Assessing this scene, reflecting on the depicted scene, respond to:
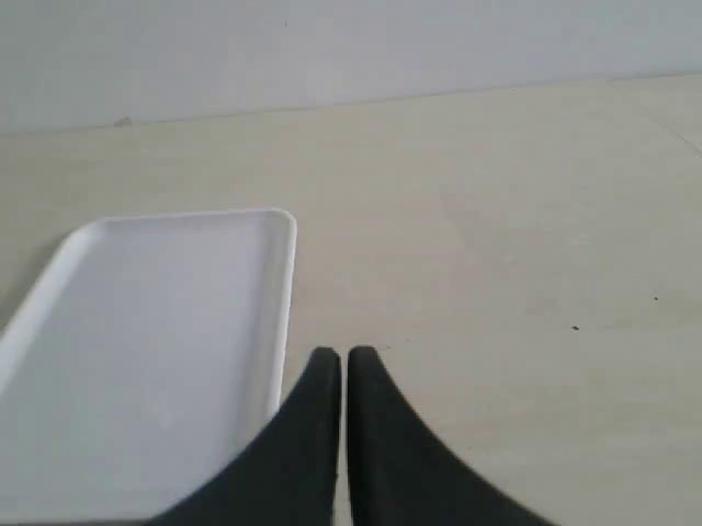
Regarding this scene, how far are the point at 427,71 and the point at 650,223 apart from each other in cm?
32.7

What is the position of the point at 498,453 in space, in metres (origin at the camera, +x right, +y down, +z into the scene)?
(0.077, 0.111, 0.282)

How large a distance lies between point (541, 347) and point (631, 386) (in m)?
0.052

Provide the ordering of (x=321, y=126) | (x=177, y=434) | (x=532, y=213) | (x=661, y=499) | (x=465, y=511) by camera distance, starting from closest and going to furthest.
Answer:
1. (x=465, y=511)
2. (x=661, y=499)
3. (x=177, y=434)
4. (x=532, y=213)
5. (x=321, y=126)

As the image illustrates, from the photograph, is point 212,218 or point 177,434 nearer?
point 177,434

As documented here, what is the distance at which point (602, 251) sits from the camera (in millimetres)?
407

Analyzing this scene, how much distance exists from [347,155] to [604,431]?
361mm

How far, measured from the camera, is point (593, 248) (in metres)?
0.411

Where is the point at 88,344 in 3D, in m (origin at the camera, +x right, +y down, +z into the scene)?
(-0.176, 0.071, 0.367)

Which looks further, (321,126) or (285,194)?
(321,126)

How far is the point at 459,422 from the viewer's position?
298 mm

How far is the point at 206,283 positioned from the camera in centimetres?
40.9

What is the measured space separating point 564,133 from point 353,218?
0.258 meters

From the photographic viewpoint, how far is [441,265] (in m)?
0.407

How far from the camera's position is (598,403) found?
30.2 centimetres

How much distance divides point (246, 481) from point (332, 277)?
337 millimetres

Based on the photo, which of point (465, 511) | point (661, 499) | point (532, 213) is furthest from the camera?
point (532, 213)

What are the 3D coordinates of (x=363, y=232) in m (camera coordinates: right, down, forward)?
(0.012, -0.006, 0.448)

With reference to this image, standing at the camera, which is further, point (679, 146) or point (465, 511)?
point (679, 146)

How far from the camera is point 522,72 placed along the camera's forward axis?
666 mm

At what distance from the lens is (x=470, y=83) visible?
669 millimetres

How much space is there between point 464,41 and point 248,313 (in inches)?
17.13

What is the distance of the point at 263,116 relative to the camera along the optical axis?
0.659 metres
